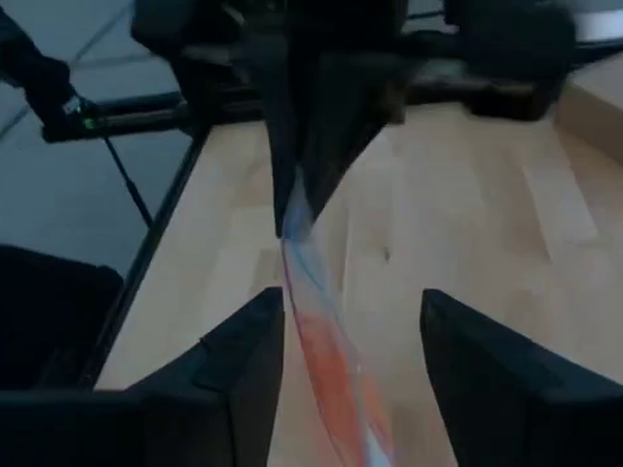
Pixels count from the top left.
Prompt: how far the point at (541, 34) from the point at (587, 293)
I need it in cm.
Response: 25

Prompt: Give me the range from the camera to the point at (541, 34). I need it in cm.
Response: 14

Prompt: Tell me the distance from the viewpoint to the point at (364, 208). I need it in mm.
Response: 428

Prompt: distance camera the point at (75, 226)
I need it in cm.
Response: 169

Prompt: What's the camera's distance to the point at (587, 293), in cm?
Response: 32

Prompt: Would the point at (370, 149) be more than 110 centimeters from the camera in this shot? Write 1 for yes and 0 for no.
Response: 0

